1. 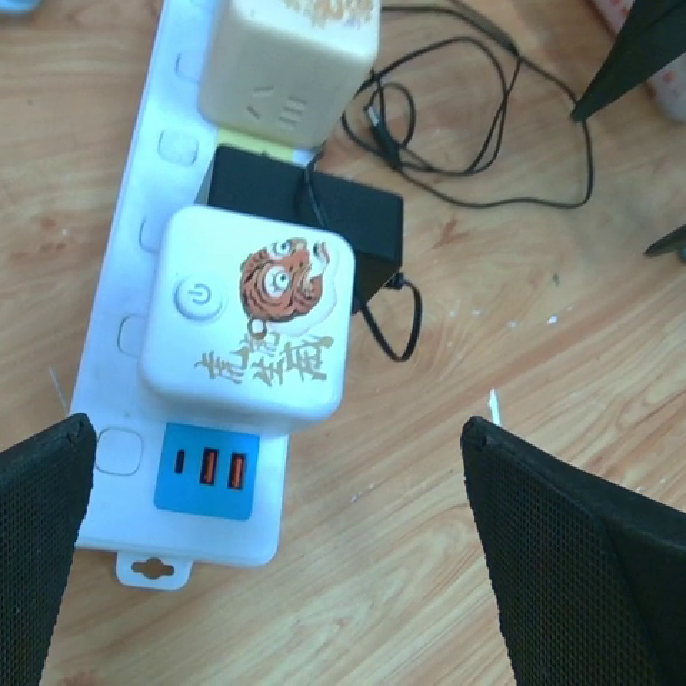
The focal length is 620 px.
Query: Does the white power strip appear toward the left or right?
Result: Left
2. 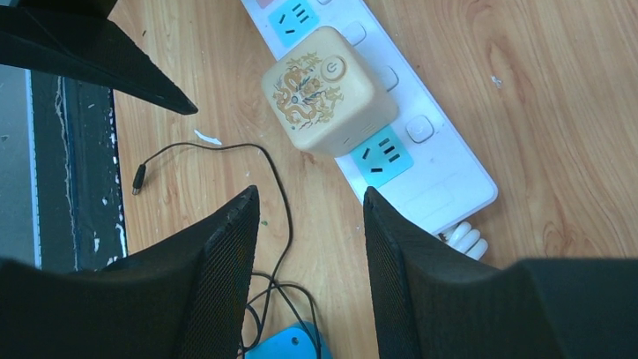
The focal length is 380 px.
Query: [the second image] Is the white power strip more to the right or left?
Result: Right
